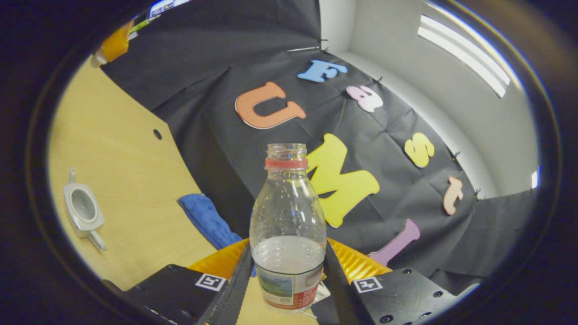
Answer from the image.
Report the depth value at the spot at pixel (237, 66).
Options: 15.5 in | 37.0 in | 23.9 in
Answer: 37.0 in
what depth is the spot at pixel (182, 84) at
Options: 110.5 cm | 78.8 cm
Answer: 78.8 cm
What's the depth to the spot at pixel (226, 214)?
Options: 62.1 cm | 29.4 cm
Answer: 62.1 cm
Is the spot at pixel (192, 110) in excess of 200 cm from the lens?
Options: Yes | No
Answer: No
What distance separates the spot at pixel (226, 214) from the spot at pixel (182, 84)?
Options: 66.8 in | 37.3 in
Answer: 37.3 in
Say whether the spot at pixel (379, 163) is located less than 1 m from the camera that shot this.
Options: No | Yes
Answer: Yes
